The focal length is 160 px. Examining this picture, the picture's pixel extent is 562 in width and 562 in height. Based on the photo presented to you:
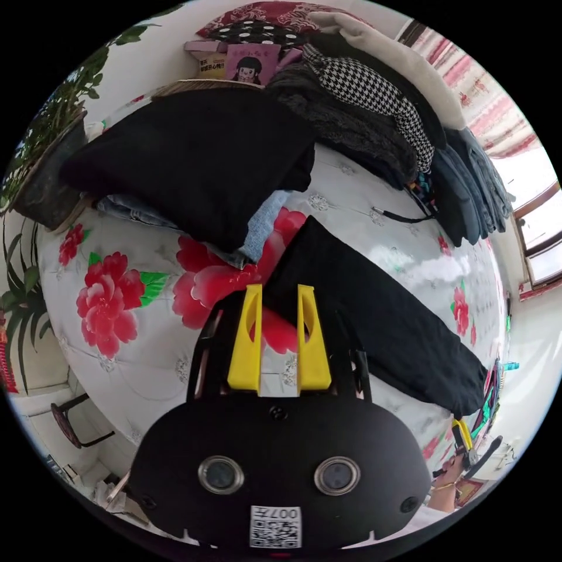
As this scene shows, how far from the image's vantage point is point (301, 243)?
0.681 ft

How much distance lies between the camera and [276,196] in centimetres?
17.2

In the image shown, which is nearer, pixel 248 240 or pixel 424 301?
pixel 248 240

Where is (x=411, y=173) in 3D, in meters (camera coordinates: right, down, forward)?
(0.298, -0.257, 0.257)

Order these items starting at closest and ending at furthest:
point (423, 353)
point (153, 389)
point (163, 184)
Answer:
point (163, 184) < point (153, 389) < point (423, 353)

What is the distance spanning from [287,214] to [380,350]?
0.741 ft

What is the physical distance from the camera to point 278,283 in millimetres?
190

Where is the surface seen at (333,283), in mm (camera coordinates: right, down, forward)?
(66, -2, 207)

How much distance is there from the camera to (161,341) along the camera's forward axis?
148 millimetres

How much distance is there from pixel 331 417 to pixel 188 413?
0.050 meters

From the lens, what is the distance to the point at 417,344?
8.32 inches

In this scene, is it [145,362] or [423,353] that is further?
[423,353]

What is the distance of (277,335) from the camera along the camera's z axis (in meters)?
0.177

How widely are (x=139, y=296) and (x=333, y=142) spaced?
1.361 feet

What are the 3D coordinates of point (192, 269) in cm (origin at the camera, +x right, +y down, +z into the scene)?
(-10.2, -1.8, 17.3)

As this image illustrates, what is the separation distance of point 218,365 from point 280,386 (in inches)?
5.10

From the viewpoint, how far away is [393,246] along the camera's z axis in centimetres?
24.9

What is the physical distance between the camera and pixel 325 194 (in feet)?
0.778

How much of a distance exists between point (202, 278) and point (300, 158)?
190 millimetres

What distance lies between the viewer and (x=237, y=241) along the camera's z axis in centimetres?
11.8

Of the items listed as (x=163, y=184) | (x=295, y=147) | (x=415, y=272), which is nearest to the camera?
(x=163, y=184)

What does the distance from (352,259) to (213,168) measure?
0.661 ft

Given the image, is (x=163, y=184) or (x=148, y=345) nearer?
(x=163, y=184)
